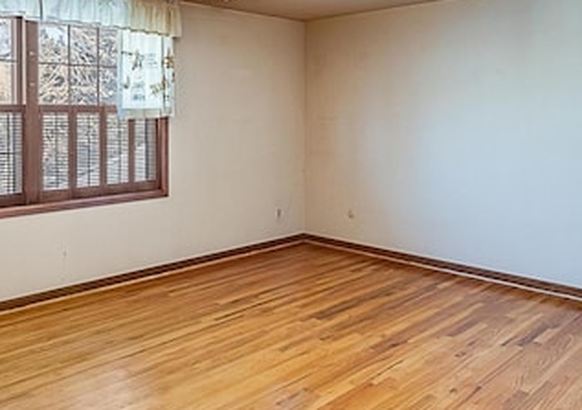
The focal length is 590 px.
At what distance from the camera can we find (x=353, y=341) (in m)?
3.70

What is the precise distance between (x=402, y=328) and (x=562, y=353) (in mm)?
933

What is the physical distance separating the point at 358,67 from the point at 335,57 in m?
0.33

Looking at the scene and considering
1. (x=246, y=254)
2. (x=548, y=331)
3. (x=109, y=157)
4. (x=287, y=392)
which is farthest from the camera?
(x=246, y=254)

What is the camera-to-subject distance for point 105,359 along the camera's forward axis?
11.3 feet

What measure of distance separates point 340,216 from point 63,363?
132 inches

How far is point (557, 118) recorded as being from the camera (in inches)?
175

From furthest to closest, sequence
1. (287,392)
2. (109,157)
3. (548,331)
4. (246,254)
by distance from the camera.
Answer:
(246,254) > (109,157) > (548,331) > (287,392)

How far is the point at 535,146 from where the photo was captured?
15.1 feet

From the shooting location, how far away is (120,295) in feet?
15.1

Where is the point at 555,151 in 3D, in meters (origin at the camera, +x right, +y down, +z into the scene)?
(2.04, -0.42, 4.51)

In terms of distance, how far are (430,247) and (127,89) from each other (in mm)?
2990

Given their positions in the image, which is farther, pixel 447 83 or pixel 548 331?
pixel 447 83

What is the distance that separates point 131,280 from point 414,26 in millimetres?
3311

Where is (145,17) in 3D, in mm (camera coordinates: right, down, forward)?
(-1184, -1532, 4614)

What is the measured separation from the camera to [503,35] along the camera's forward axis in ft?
15.2

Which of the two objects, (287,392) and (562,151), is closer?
(287,392)

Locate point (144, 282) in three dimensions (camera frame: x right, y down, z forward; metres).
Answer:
(-1.21, 0.61, 4.94)

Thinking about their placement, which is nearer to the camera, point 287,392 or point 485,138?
point 287,392

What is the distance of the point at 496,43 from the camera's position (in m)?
4.68

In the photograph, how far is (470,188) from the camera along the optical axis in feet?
16.5

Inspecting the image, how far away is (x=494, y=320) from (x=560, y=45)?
2.11 metres

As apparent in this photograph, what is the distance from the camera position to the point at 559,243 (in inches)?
181
